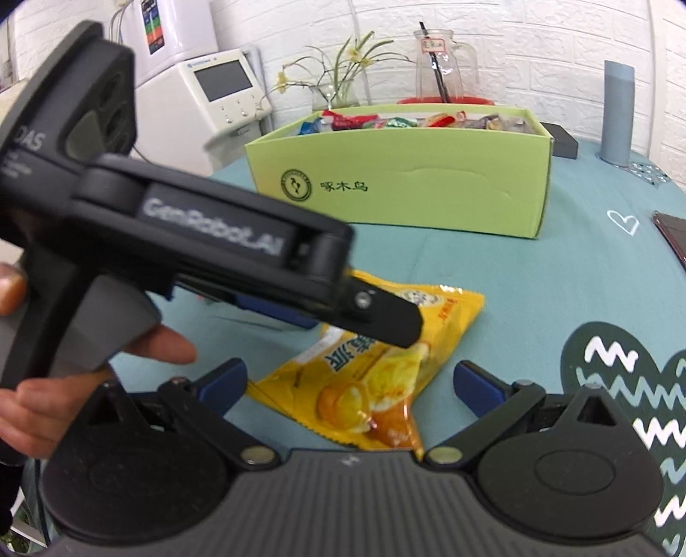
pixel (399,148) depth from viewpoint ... 10 inches
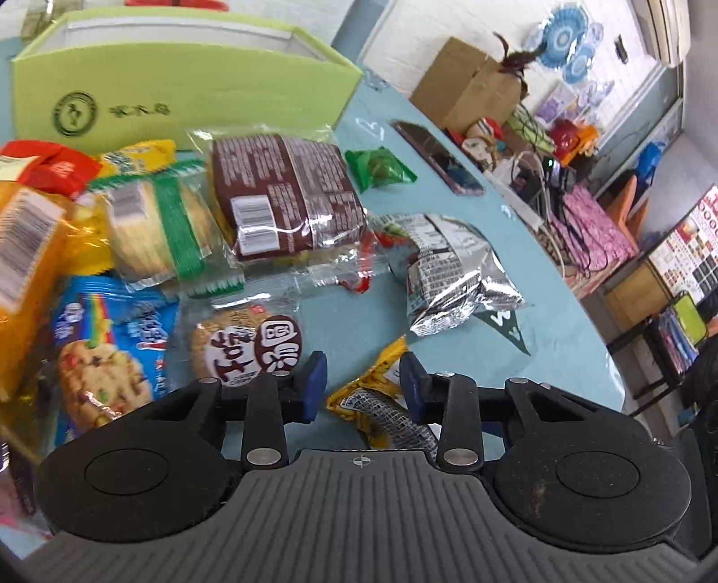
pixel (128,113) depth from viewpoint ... 7 inches
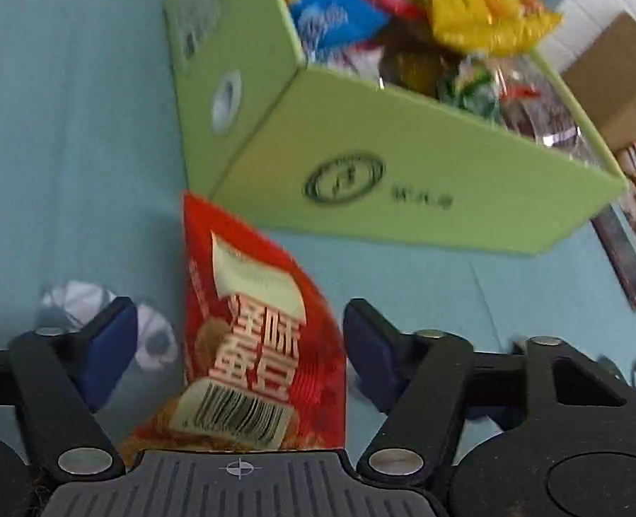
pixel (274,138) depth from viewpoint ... 7 inches
